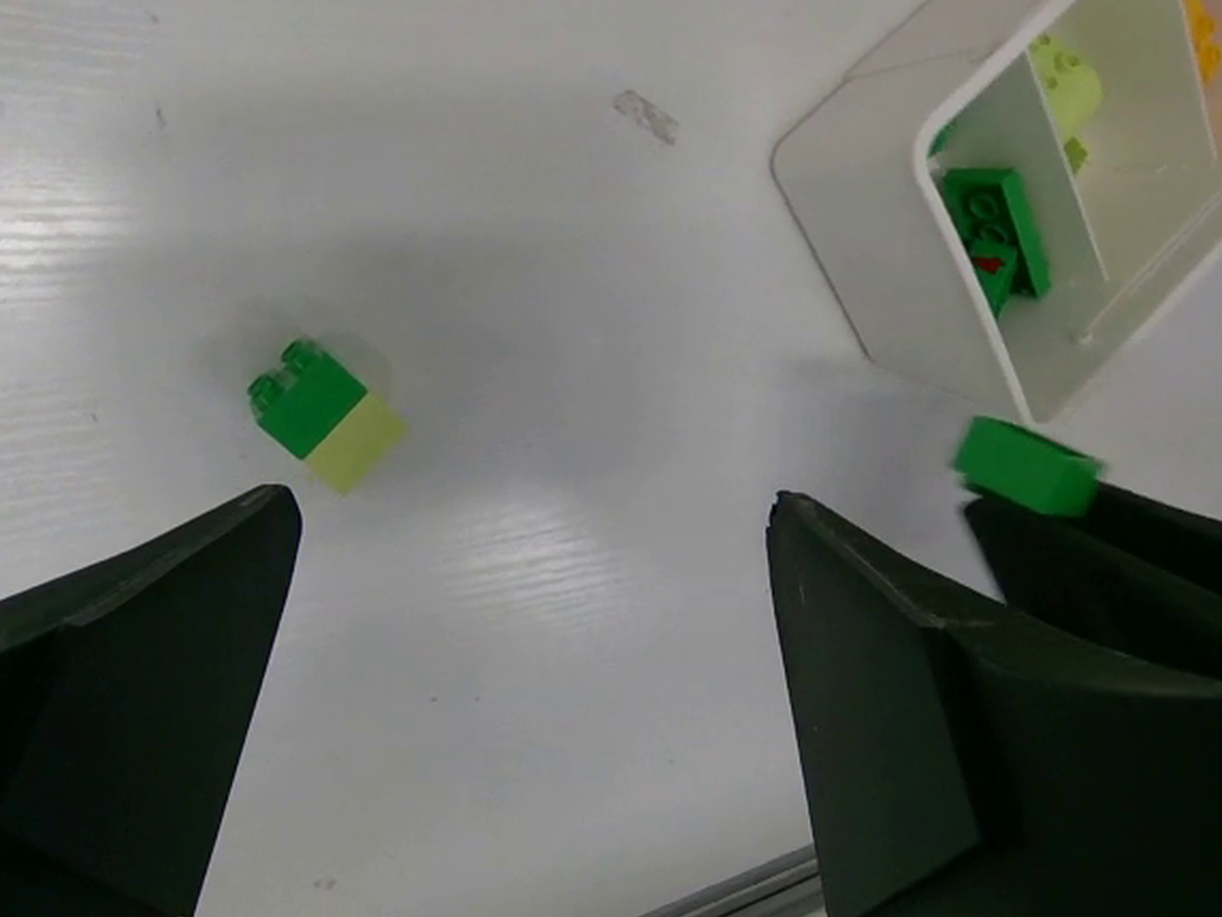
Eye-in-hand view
With the long dark green lego at (303, 397) as the goal, is the required motion of the small dark green lego at (1009, 461) to the left or to the right in the image?
left
Please say whether the long dark green lego at (303, 397) is narrow enough for gripper fingers that open to 5.8 cm. Answer yes or no.
yes
